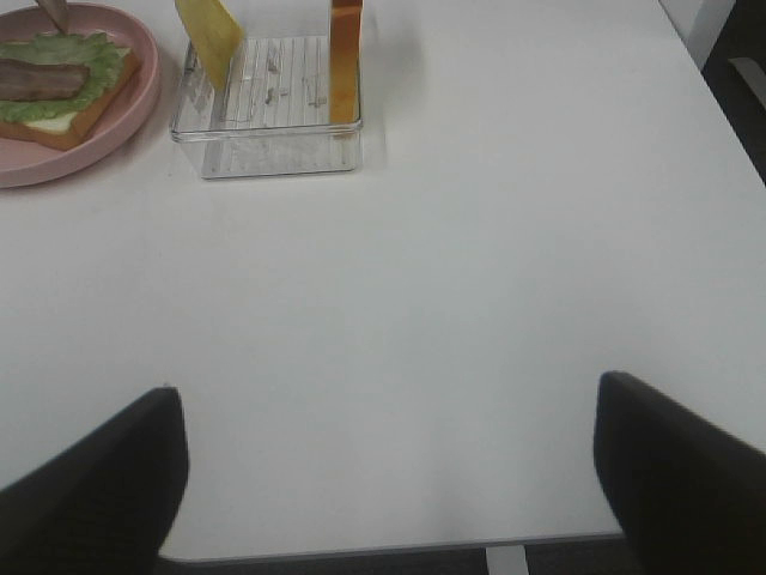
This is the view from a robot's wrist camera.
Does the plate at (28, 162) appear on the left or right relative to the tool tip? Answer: I'm going with left.
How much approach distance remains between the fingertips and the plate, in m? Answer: 0.353 meters or so.
